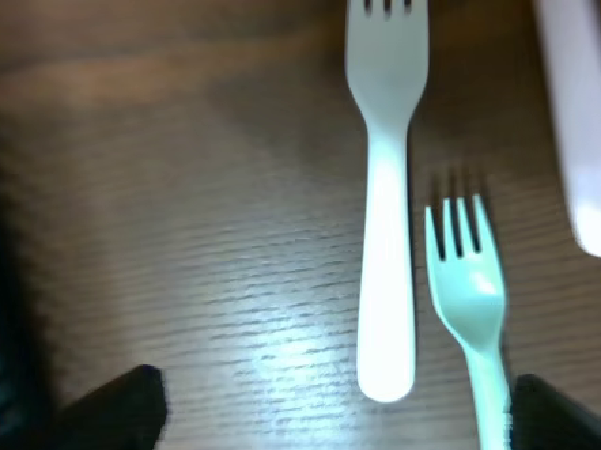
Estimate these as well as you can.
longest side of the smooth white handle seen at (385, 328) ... 0.104 meters
